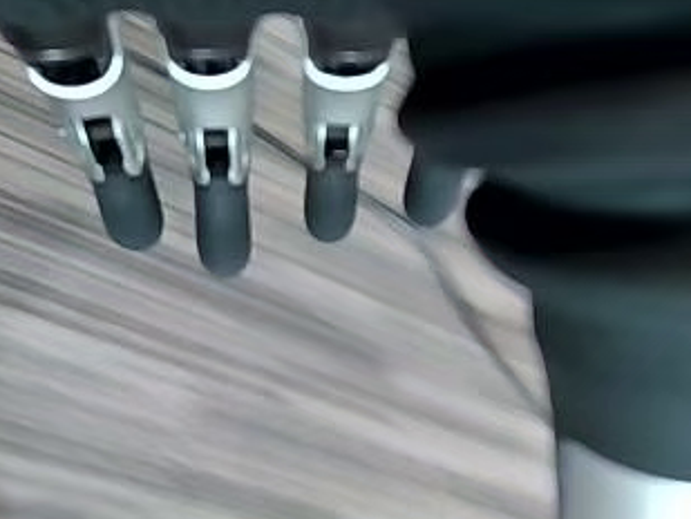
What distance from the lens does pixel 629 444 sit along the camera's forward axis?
0.394ft

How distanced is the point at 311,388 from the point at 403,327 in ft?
0.41

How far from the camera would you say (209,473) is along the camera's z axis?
605mm

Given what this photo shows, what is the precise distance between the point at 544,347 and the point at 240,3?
0.279 ft

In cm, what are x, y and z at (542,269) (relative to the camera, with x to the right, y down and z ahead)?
(2.5, 0.2, 8.8)

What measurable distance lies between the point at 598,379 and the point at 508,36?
7.2cm

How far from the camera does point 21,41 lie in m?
0.08

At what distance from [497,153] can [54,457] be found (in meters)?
0.57

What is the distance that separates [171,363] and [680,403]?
1.764 ft

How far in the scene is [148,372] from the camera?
589mm

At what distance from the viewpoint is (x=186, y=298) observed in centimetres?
61.5

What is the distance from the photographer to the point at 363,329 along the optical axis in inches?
27.57

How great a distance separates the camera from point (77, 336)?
22.12 inches

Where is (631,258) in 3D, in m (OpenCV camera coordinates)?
(0.034, 0.000, 0.085)

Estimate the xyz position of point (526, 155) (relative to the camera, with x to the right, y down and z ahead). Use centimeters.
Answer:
(1.7, -1.0, 6.9)

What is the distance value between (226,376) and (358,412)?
5.84 inches

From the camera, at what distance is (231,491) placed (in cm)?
61.3

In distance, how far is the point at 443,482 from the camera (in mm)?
724
